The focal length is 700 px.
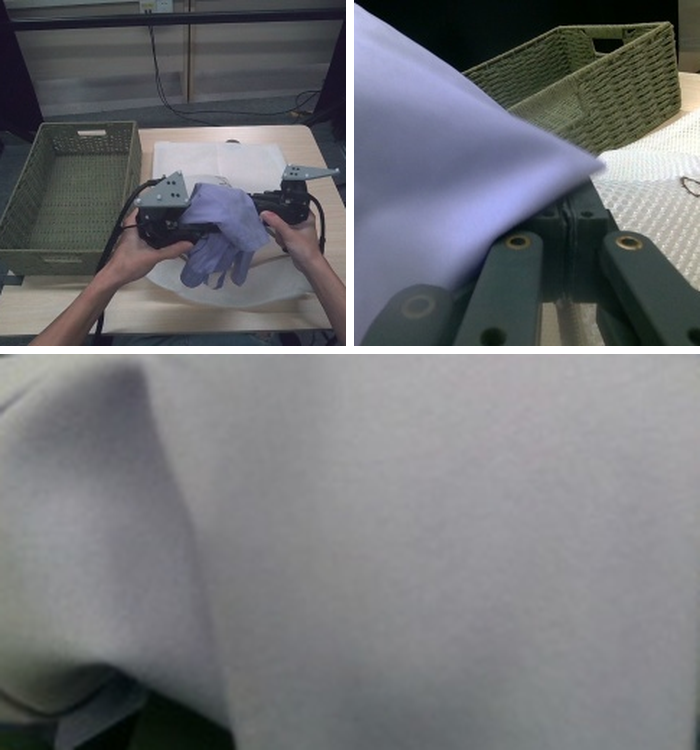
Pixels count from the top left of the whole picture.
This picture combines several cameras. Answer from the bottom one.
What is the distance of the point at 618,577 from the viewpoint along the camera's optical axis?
6.3 centimetres

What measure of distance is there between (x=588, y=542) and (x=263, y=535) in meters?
0.029

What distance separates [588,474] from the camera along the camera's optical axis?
0.214ft

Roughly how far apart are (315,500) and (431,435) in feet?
0.041

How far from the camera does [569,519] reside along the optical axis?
0.210 ft

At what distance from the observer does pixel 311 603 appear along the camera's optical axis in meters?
0.062

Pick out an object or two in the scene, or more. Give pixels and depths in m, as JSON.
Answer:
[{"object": "cloth", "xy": [337, 549], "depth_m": 0.063}]

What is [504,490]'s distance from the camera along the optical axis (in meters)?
0.064

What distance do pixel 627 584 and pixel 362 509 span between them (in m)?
0.024

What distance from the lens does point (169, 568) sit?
0.070m

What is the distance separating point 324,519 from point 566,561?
0.021 meters

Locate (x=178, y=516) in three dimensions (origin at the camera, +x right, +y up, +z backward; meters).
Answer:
(-0.017, 0.004, -0.069)

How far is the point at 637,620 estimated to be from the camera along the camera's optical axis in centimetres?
6.3

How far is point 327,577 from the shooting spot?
0.062m

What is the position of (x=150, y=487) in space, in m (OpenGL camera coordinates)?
(-0.020, 0.007, -0.070)
